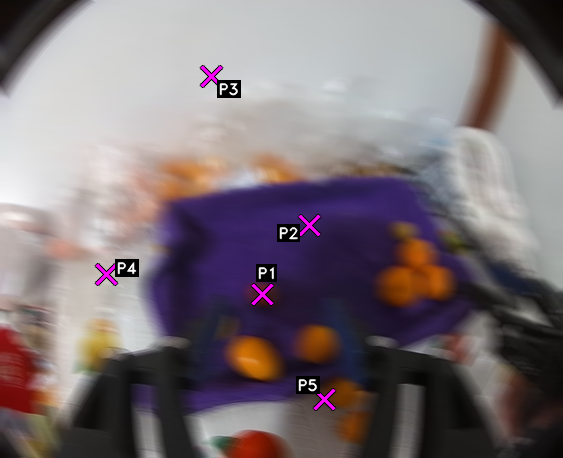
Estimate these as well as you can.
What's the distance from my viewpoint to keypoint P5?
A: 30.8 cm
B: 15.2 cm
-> B
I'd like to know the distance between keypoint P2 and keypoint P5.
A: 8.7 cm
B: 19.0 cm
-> B
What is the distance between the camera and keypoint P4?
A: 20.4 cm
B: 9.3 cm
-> A
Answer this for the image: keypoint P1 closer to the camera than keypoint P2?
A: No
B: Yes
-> B
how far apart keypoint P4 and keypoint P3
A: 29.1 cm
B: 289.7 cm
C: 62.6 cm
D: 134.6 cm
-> A
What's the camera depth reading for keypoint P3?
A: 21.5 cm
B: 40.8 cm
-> A
